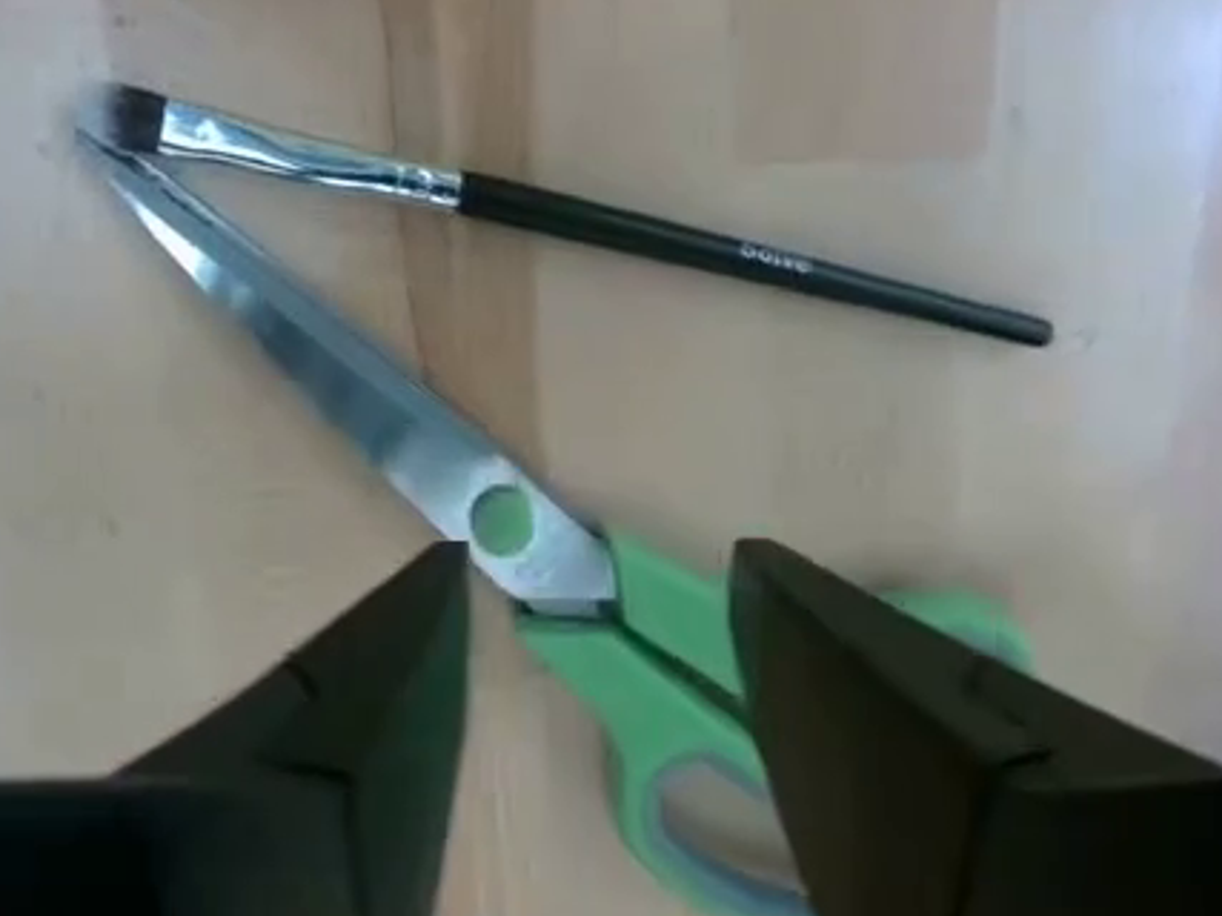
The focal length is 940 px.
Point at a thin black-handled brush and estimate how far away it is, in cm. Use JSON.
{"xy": [141, 121], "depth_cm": 12.7}
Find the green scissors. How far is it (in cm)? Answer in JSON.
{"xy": [625, 614], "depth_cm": 15.8}
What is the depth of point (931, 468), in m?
0.169
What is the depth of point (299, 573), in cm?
15.1
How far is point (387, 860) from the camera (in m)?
0.069
